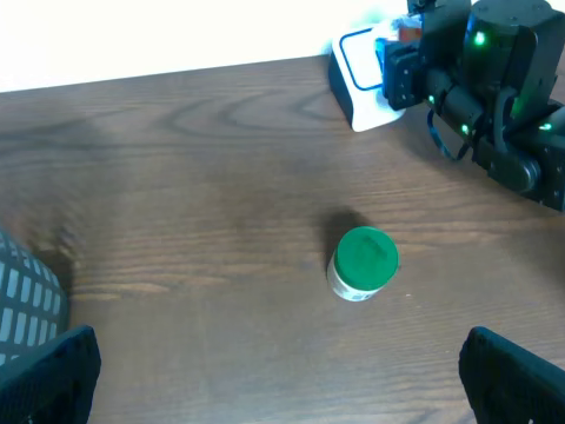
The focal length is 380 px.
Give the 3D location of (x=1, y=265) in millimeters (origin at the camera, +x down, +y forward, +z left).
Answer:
(44, 310, 232)

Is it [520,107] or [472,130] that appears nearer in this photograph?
[520,107]

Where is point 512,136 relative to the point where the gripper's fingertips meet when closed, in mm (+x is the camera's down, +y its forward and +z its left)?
(-100, 237, -202)

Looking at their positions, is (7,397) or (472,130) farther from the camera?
(472,130)

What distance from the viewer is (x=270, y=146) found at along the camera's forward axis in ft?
1.840

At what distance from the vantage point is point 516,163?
321 mm

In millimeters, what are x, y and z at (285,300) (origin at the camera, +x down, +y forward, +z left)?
(109, 471, -3)

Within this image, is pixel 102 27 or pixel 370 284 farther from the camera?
pixel 102 27

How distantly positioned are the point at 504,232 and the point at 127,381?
50.8 cm

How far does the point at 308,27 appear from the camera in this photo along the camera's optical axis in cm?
58.5

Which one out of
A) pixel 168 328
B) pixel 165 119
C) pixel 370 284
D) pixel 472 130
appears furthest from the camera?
pixel 165 119

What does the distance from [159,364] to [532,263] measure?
48.2cm

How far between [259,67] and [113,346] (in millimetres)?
461

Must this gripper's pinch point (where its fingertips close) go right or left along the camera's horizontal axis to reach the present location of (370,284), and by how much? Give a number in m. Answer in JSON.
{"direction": "right", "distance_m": 0.093}

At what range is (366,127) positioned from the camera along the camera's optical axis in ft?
1.868

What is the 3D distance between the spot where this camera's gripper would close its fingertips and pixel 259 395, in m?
0.375

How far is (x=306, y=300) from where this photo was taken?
1.547 ft

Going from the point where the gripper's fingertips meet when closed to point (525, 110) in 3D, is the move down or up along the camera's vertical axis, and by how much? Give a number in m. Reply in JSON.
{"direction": "up", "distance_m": 0.120}

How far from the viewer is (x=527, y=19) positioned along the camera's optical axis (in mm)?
292

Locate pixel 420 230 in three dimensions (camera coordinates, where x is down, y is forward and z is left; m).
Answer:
(0.024, 0.511, -0.184)

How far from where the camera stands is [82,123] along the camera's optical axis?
57.3cm

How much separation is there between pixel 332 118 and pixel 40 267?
0.428 m

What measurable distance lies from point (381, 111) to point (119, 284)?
422 millimetres

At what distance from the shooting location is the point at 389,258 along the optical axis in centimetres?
41.0

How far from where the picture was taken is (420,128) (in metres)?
0.578

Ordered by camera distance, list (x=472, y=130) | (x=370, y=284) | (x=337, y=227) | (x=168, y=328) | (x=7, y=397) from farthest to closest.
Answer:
1. (x=337, y=227)
2. (x=168, y=328)
3. (x=370, y=284)
4. (x=472, y=130)
5. (x=7, y=397)

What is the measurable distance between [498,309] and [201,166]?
429 mm
